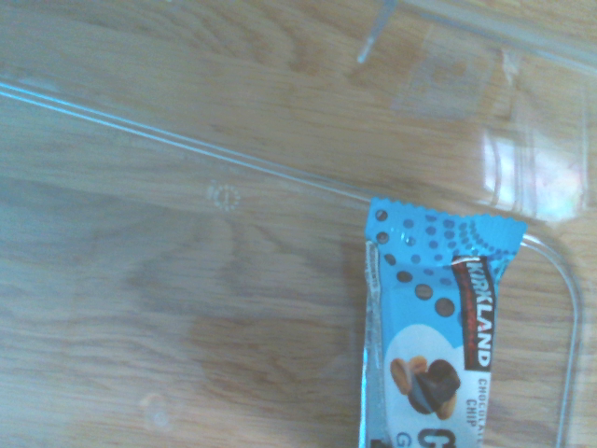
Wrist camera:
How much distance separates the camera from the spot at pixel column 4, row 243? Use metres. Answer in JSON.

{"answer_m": 0.152}

